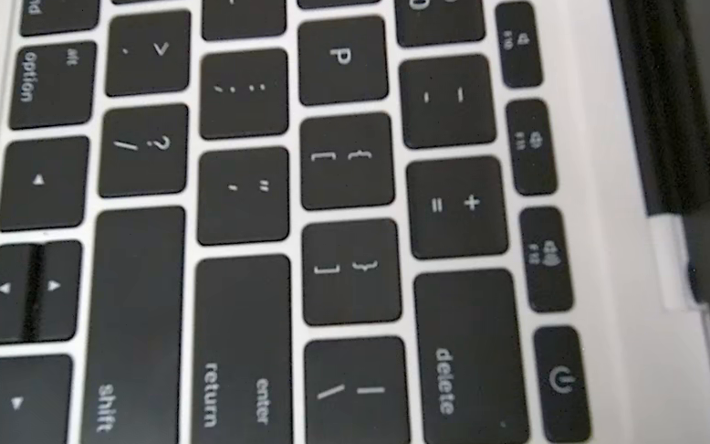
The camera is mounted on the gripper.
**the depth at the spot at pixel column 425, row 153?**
around 4.4 inches

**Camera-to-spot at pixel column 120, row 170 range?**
around 4.5 inches

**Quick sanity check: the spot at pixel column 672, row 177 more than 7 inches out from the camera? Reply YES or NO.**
NO

